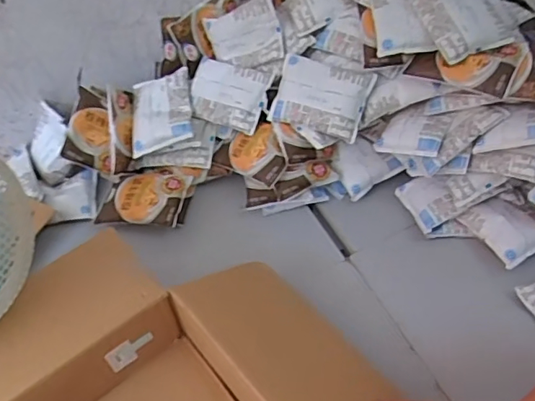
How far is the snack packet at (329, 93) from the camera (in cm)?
74.6
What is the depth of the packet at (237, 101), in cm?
80.2
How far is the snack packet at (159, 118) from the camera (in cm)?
80.6
